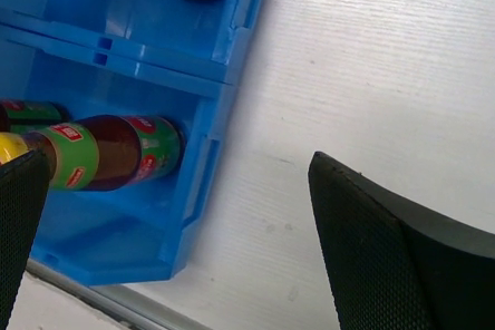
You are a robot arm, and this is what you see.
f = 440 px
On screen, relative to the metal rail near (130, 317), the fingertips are higher.
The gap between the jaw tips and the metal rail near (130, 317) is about 30.8 cm.
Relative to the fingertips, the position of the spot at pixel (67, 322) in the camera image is lower.
